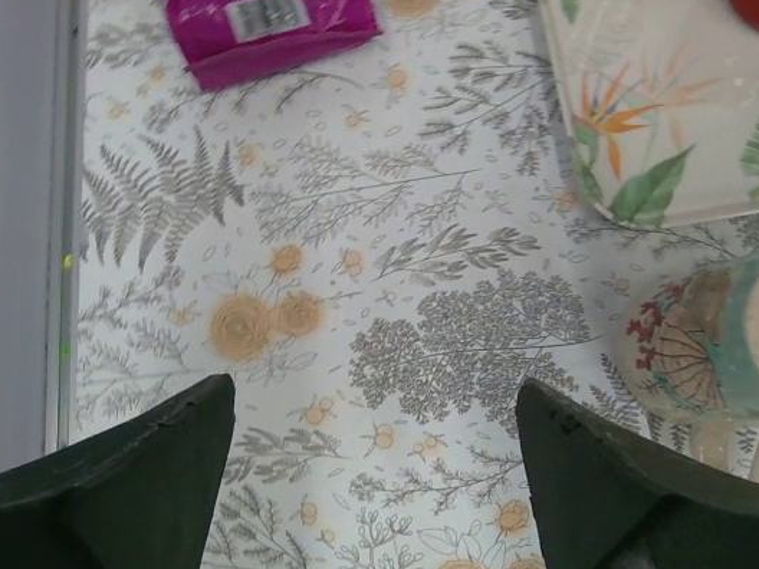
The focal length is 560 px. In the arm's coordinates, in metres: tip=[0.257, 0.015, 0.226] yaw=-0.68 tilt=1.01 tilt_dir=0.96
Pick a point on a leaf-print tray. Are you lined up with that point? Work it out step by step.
Leaf-print tray: pixel (700, 117)
Going straight down, the gripper lands at: (410, 391)
Gap right in the image ~ 0.187 m
Gap up in the image ~ 0.177 m
Image right, in the arm's axes = (cos(yaw), sin(yaw)) = (cos(-0.68), sin(-0.68)) = (0.778, -0.629)
Image up, in the arm's axes = (-sin(yaw), cos(yaw)) = (0.629, 0.778)
Move = gap right * image right + gap up * image up = 0.187 * (0.778, -0.629) + 0.177 * (0.629, 0.778) = (0.257, 0.020) m
Goal = tip + move = (0.257, 0.015) + (0.257, 0.020) = (0.514, 0.035) m
Length of the move = sqrt(0.257**2 + 0.020**2) = 0.258 m
Lined up (within 0.02 m)? 0.258 >= 0.02, so no
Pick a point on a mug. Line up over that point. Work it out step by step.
Mug: pixel (726, 349)
Going straight down, the gripper lands at: (410, 391)
Gap right in the image ~ 0.136 m
Gap up in the image ~ 0.018 m
Image right, in the arm's axes = (cos(yaw), sin(yaw)) = (cos(-0.68), sin(-0.68)) = (0.778, -0.629)
Image up, in the arm's axes = (-sin(yaw), cos(yaw)) = (0.629, 0.778)
Move = gap right * image right + gap up * image up = 0.136 * (0.778, -0.629) + 0.018 * (0.629, 0.778) = (0.117, -0.072) m
Goal = tip + move = (0.257, 0.015) + (0.117, -0.072) = (0.374, -0.057) m
Length of the move = sqrt(0.117**2 + (-0.072)**2) = 0.137 m
Lined up before moving (within 0.02 m)? 0.137 >= 0.02, so no
